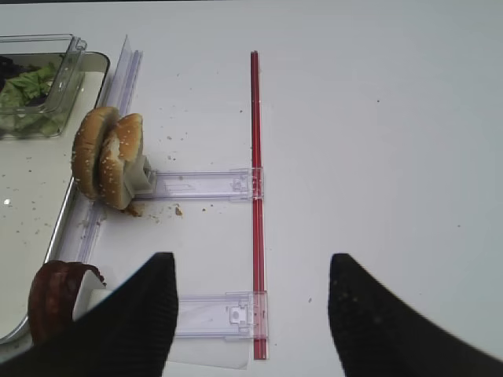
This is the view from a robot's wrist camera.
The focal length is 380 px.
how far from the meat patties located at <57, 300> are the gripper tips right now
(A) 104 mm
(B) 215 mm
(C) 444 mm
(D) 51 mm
B
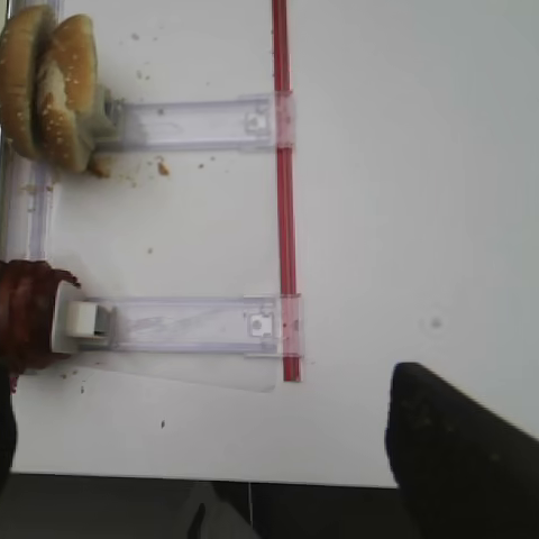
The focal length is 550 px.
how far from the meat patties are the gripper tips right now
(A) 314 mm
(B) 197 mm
B
